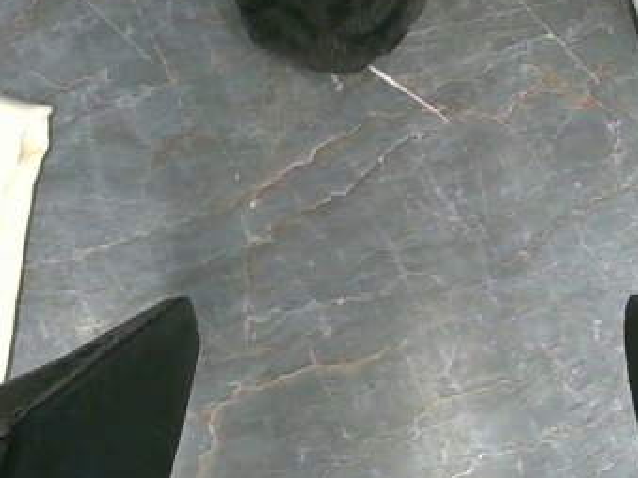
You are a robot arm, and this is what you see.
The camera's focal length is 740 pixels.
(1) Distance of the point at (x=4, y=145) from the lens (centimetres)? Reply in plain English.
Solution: The depth is 31.8 cm.
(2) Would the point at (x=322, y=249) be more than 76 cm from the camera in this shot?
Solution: no
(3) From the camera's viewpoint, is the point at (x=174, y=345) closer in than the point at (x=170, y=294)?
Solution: yes
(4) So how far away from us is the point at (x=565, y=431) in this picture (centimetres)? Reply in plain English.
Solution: Around 34.8 cm.
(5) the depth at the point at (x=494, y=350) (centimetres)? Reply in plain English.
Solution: Approximately 34.7 cm.
